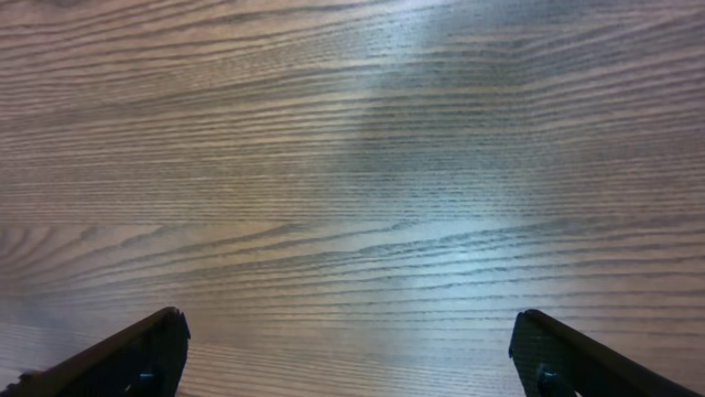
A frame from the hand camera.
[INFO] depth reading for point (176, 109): 0.221 meters
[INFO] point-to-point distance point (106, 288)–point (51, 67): 0.190 meters
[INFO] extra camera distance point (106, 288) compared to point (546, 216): 0.132 meters
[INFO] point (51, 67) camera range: 0.233 meters
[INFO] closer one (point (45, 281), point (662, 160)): Point (662, 160)
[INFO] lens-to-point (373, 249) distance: 0.226 meters
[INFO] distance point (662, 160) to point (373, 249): 0.152 meters
